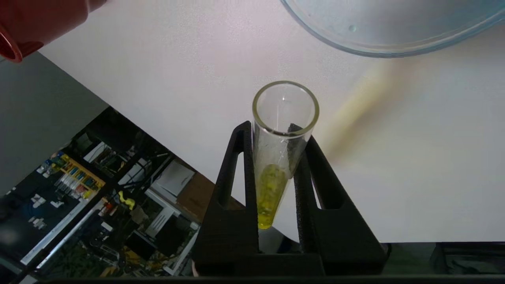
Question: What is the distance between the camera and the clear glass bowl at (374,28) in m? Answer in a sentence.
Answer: Relative to the camera, the clear glass bowl at (374,28) sits at a depth of 0.104 metres.

